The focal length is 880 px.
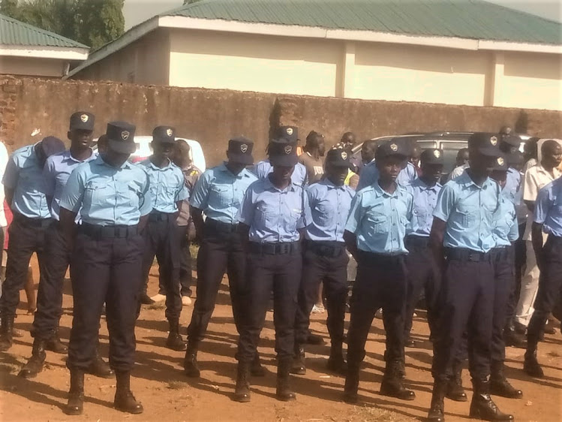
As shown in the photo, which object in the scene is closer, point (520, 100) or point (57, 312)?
point (57, 312)

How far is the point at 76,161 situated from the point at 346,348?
3658mm

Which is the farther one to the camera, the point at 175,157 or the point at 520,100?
the point at 520,100

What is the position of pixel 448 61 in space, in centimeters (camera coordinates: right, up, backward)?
(438, 390, -2305)

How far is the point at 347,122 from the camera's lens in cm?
1822

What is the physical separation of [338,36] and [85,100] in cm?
697

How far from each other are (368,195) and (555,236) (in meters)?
2.11

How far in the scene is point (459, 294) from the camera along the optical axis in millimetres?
6898

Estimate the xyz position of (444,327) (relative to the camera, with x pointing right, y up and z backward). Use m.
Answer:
(1.30, -0.93, -6.98)

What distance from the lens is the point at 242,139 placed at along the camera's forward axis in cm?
821

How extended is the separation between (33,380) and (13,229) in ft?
5.16

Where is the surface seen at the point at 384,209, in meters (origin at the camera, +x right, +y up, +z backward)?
(0.87, 0.01, -7.40)

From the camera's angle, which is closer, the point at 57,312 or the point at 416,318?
the point at 57,312

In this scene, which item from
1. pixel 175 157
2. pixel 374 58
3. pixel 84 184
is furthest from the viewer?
pixel 374 58

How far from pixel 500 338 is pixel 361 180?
2.28m

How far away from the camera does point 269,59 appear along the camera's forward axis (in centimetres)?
2152

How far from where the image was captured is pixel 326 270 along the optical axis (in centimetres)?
833

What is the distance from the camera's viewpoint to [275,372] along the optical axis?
8563 millimetres

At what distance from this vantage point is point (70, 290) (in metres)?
12.4

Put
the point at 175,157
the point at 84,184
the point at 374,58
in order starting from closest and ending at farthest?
the point at 84,184, the point at 175,157, the point at 374,58

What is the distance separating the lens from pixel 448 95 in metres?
23.2

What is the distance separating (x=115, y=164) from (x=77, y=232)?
24.2 inches

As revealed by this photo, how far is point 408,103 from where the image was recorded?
1864 cm
